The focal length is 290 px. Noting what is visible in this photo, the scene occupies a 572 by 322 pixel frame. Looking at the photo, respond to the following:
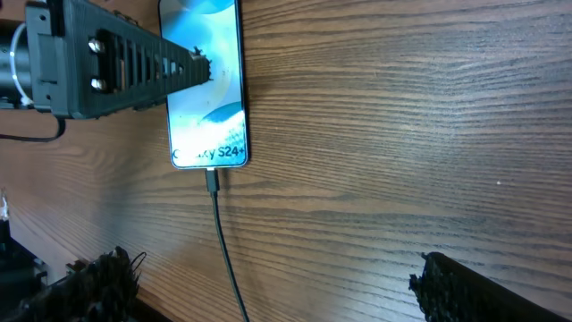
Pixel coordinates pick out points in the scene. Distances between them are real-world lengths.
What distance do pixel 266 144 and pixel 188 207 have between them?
0.133m

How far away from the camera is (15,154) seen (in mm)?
650

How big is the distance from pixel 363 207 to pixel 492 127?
0.095m

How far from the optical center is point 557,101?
149 millimetres

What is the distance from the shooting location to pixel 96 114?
168mm

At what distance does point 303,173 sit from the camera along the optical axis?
237 millimetres

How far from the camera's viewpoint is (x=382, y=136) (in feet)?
0.655

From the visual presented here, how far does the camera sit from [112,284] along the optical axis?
0.260ft

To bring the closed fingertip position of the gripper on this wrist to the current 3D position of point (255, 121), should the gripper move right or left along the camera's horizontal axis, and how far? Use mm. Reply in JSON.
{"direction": "left", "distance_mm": 25}

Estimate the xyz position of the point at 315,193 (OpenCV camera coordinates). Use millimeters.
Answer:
(25, 27, 233)

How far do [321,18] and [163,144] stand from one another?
0.226 m

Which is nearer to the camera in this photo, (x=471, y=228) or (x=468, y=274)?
(x=468, y=274)

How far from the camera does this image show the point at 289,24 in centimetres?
23.0

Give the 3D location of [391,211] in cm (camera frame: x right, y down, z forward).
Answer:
(7.5, 3.6, 20.1)

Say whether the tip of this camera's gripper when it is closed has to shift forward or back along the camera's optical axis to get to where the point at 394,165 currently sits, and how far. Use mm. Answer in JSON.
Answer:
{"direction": "forward", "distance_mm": 102}

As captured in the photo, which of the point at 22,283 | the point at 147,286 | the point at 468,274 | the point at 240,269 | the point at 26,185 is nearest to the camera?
the point at 468,274

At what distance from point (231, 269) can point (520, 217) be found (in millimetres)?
235

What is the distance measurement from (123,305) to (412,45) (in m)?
0.199

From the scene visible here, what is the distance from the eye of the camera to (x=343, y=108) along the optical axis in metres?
0.213

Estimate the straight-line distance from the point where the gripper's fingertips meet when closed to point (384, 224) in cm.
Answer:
13.2

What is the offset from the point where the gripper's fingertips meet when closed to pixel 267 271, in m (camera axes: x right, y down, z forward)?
(-0.015, 0.069, 0.174)

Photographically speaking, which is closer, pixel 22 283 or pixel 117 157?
pixel 117 157

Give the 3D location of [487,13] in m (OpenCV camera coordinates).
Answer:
(0.114, -0.081, 0.161)

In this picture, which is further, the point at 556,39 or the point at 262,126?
the point at 262,126

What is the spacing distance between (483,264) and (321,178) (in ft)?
0.385

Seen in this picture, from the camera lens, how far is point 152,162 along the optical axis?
13.90 inches

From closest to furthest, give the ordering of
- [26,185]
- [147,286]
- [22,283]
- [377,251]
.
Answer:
[377,251]
[147,286]
[26,185]
[22,283]
